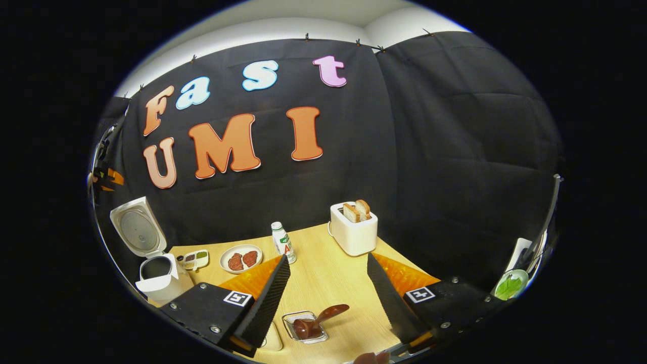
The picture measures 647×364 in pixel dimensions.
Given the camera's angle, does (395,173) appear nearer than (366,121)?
No

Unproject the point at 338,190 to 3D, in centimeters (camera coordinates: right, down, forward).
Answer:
(6.9, 2.8, 85.5)

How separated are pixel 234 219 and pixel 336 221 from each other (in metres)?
0.542

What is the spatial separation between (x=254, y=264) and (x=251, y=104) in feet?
2.582

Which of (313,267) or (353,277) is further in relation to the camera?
(313,267)

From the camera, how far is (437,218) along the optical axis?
690 mm

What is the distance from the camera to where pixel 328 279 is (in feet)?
1.381

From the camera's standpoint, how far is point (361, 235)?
0.480m

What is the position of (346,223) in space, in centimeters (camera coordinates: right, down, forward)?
(6.6, 13.2, 49.1)

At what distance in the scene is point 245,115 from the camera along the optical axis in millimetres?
629

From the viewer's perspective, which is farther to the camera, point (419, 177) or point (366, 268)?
point (419, 177)

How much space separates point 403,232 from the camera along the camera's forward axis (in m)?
0.911

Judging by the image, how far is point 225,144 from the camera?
634 millimetres

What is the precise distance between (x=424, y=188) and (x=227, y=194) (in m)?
1.017

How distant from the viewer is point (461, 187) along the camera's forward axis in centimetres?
55.6

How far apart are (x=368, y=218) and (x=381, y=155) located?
0.531m

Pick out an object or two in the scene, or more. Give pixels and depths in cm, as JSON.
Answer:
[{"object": "table", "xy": [323, 267], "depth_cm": 48.2}]

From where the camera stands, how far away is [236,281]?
8.3 centimetres
